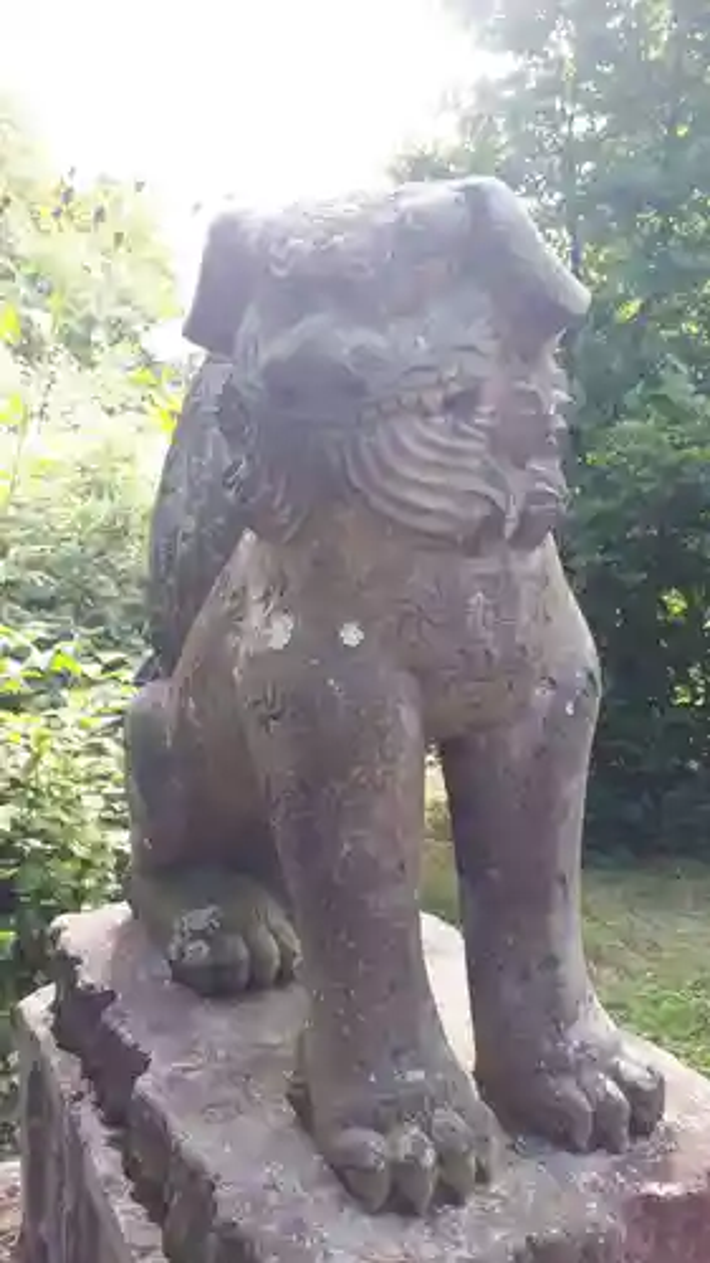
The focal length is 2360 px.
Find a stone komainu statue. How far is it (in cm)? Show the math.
Location: (377, 665)
Edges: (347, 203), (415, 1203)
Size in pixels = √((415 - 347)² + (1203 - 203)²) = 1002 px
Actual size ≈ 76.0 cm
Distance from the camera = focal length × actual size / size in pixels = 2360 × 76.0 / 1002 = 179.0 cm
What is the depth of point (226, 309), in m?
1.774
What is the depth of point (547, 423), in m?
1.722
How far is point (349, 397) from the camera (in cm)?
166.7
